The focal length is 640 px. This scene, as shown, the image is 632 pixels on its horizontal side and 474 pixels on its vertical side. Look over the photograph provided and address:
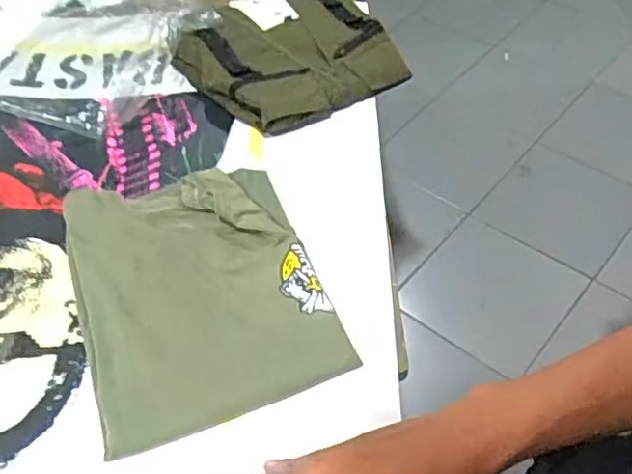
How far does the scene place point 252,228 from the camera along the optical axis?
25.73 inches

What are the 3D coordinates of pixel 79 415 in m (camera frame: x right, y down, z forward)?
(-0.202, 0.154, 0.561)

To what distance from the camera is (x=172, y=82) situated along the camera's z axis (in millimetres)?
860

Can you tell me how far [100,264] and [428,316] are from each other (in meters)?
1.137

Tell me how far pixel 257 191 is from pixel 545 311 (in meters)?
1.152

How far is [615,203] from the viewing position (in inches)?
75.49

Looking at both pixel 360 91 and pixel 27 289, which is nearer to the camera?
pixel 27 289

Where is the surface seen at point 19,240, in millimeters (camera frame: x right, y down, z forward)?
(-314, 4, 702)

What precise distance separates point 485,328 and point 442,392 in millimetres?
204

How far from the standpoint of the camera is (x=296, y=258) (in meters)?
0.621

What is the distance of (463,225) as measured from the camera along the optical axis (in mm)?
1779

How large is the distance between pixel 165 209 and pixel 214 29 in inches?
11.59

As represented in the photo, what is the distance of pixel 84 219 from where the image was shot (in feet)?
2.194

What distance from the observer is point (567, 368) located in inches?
15.91

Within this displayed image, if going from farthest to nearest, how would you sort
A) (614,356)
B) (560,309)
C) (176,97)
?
(560,309) → (176,97) → (614,356)

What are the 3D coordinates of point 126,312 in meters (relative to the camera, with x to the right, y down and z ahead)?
(-0.168, 0.067, 0.582)

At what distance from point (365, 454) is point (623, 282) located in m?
1.419

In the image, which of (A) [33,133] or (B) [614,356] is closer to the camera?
(B) [614,356]

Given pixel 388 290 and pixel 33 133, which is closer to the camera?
pixel 388 290

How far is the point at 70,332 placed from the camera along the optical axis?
0.623m

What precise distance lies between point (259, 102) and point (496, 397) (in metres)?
0.478

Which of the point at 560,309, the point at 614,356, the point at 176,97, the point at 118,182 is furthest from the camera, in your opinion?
the point at 560,309

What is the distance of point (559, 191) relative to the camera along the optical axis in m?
1.916
